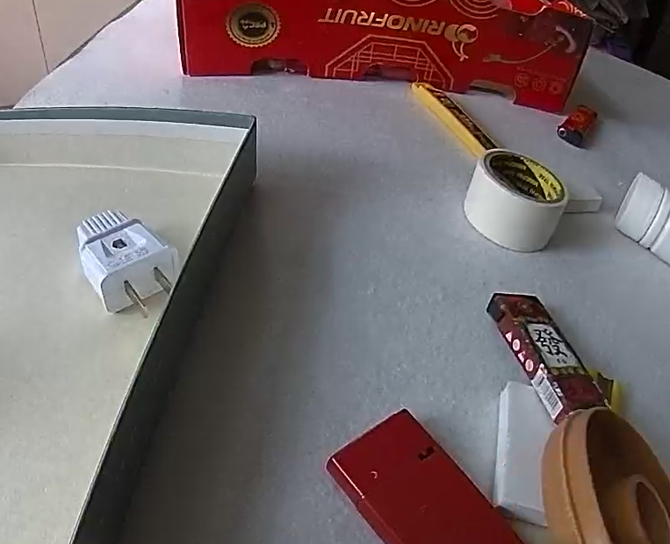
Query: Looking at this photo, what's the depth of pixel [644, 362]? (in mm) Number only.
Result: 221
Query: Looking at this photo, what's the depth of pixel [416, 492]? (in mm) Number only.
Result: 151
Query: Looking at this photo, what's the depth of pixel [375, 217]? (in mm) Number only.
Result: 258
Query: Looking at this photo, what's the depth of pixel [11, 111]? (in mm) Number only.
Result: 244
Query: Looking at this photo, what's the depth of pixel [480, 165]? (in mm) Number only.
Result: 253
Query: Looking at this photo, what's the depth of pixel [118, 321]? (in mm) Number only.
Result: 189
